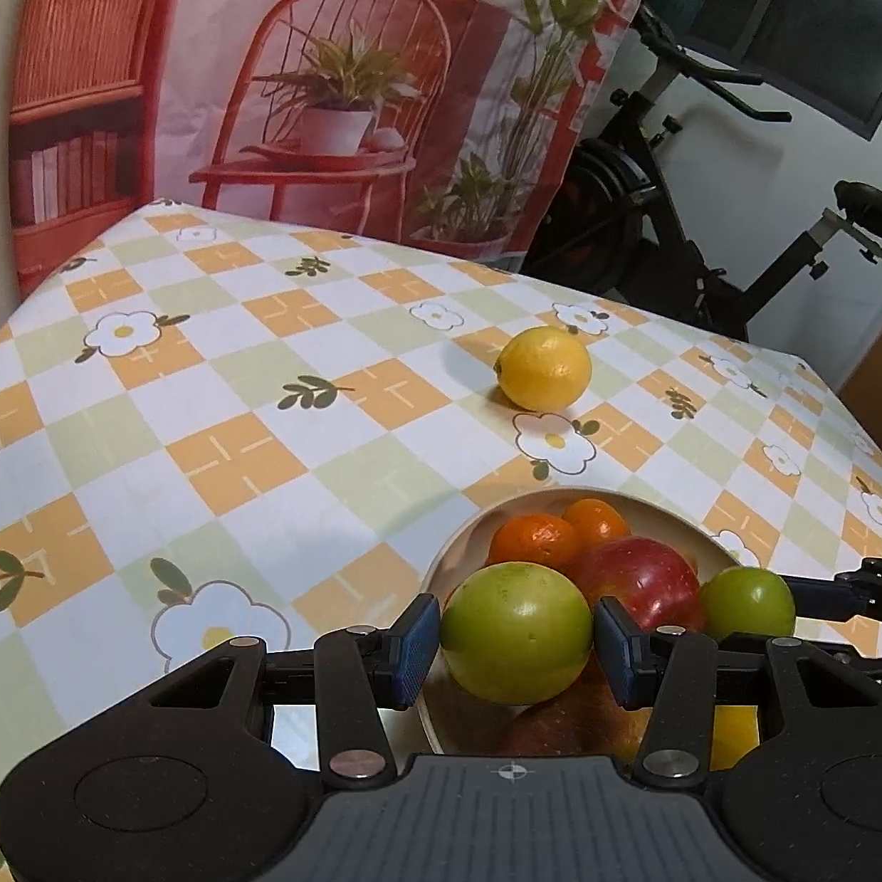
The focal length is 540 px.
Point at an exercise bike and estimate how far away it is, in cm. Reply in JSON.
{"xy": [663, 213], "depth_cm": 122.4}
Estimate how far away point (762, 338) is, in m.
1.451
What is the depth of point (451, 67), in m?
0.760
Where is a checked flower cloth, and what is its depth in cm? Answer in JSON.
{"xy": [240, 442], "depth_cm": 25.0}
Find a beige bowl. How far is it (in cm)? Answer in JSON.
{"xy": [454, 549], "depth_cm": 21.8}
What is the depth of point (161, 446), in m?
0.228
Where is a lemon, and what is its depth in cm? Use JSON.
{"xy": [544, 367], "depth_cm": 31.8}
